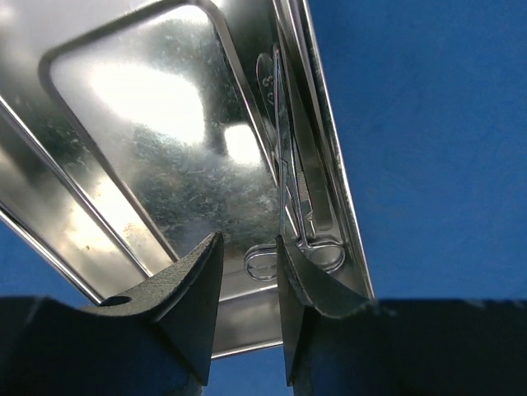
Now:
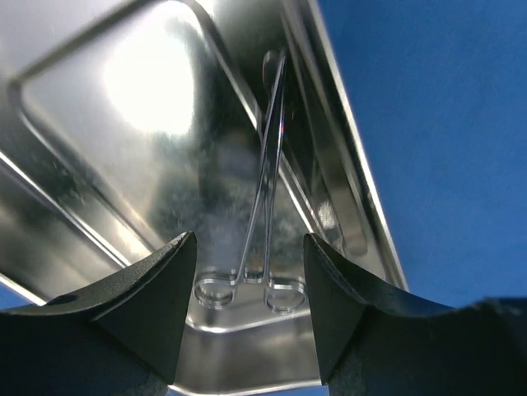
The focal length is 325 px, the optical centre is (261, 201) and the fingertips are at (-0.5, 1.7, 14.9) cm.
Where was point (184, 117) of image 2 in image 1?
[191, 102]
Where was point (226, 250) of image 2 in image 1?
[212, 220]
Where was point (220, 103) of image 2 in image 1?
[222, 90]
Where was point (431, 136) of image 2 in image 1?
[384, 130]
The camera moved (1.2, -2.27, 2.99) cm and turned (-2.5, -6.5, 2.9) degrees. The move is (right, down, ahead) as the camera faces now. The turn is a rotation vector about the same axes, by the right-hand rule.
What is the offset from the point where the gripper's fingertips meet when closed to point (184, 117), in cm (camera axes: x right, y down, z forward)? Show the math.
Same point in image 1: (191, 102)
Lens distortion: small
With the camera's turn undone = (191, 102) rotated by (2.5, 6.5, -2.9) degrees = (223, 91)
Parallax in x = 223 - 184 = 39 px
Pixels from centre = 223 - 261 = -38 px
Depth = (focal length · move right - pixels from centre · move ahead) / parallax = (325 · 1.2 - (-38) · 2.99) / 39 = (390 - (-113.62)) / 39 = 503.62 / 39 = 12.9 cm
Right of the camera = (x - centre x) · depth / focal length = (184 - 261) · 12.9 / 325 = -3.1 cm
Down from the camera = (y - centre y) · depth / focal length = (117 - 201) · 12.9 / 325 = -3.3 cm
Offset = (right, down, depth) - fingertips = (-3.1, -3.3, 12.9) - (-0.5, 1.7, 14.9) = (-2.6, -5.0, -2.0) cm
Would the fingertips close on that exact spot? no
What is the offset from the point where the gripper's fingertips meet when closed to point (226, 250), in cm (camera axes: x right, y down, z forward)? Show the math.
Same point in image 1: (212, 220)
Lens distortion: small
With the camera's turn undone = (212, 220) rotated by (2.5, 6.5, -2.9) degrees = (250, 207)
Parallax in y = 207 - 250 = -43 px
Pixels from centre = 207 - 201 = 6 px
Depth = (focal length · move down - pixels from centre · move ahead) / parallax = (325 · (-2.27) - 6 · 2.99) / (-43) = (-737.75 - 17.94) / (-43) = -755.69 / (-43) = 17.6 cm
Right of the camera = (x - centre x) · depth / focal length = (226 - 261) · 17.6 / 325 = -1.9 cm
Down from the camera = (y - centre y) · depth / focal length = (250 - 201) · 17.6 / 325 = 2.7 cm
Offset = (right, down, depth) - fingertips = (-1.9, 2.7, 17.6) - (-0.5, 1.7, 14.9) = (-1.4, 1.0, 2.7) cm
Would the fingertips close on that exact spot? no
